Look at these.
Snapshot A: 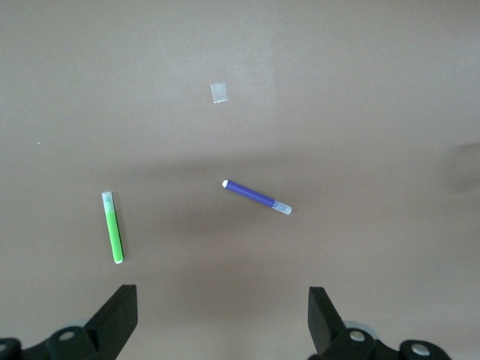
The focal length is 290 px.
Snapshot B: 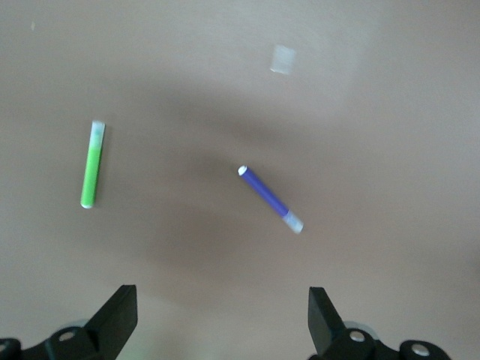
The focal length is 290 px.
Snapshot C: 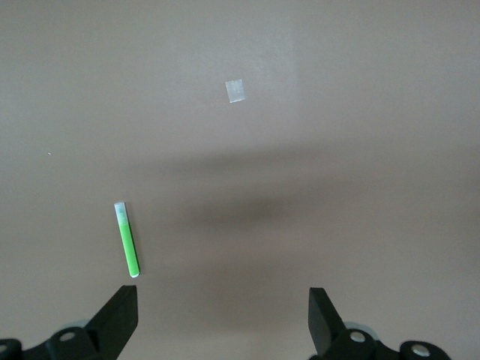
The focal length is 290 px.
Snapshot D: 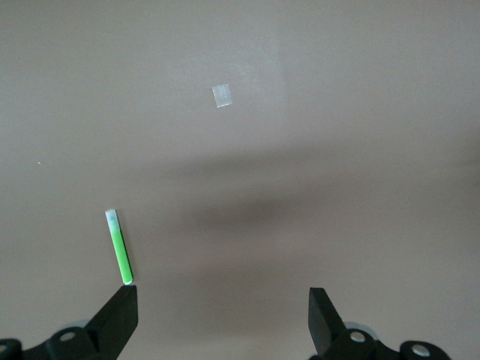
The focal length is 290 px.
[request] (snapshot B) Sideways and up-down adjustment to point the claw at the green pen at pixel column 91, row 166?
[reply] Go 204 mm to the left and 65 mm up.
